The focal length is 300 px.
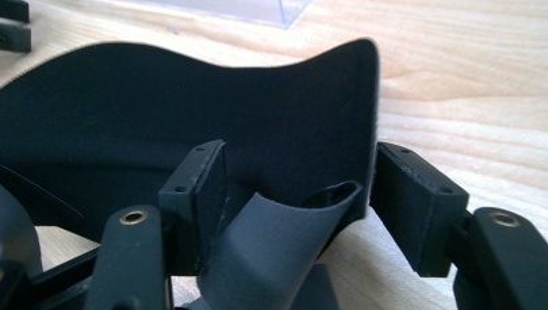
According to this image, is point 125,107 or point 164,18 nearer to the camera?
point 125,107

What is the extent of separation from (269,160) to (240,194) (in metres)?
0.024

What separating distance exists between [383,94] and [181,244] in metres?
0.140

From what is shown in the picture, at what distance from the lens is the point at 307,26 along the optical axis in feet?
0.705

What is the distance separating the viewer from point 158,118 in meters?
0.184

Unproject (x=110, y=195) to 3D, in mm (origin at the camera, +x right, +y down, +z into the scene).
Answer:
(-92, 23, 165)

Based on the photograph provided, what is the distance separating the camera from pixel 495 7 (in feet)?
0.612

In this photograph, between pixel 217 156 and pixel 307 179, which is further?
pixel 307 179

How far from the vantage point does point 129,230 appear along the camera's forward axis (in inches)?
2.38

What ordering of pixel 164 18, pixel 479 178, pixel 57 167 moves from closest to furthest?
pixel 479 178, pixel 57 167, pixel 164 18

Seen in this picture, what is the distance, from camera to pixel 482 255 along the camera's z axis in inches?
2.26

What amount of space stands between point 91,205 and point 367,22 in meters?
0.210

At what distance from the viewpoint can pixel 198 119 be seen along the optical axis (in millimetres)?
182

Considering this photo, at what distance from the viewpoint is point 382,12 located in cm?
20.6

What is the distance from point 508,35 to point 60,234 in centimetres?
28.2

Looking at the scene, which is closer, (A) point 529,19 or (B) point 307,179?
(B) point 307,179

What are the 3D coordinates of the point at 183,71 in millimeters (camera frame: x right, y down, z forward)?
(-62, -57, 201)

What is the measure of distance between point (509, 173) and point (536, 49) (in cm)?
8.6

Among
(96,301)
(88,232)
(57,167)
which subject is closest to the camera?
(96,301)

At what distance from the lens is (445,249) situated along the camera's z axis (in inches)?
2.84

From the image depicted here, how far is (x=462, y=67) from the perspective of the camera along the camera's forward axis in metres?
0.166

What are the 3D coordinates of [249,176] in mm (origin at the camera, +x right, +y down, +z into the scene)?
(-13, 11, 157)
